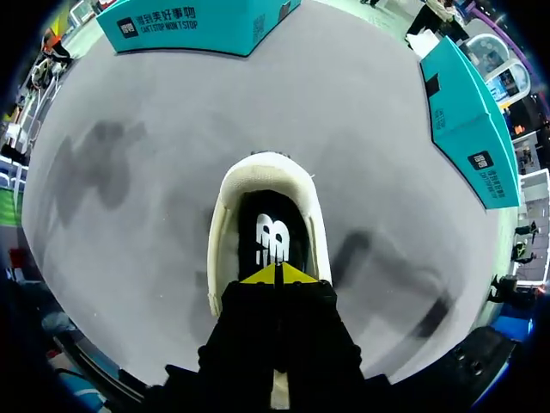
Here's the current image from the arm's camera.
(1) Along the viewing direction, how far away is pixel <425, 191>? Round it.
Solution: About 22cm
(2) Depth reading at pixel <375, 282>? Round it.
Solution: About 19cm
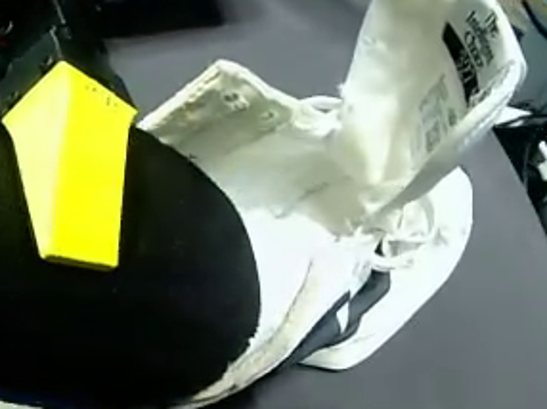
(3) Along the viewing direction, how far away is pixel <425, 310>? Round it.
Solution: About 24cm
(4) Depth reading at pixel <511, 398>? Round it.
Solution: About 23cm
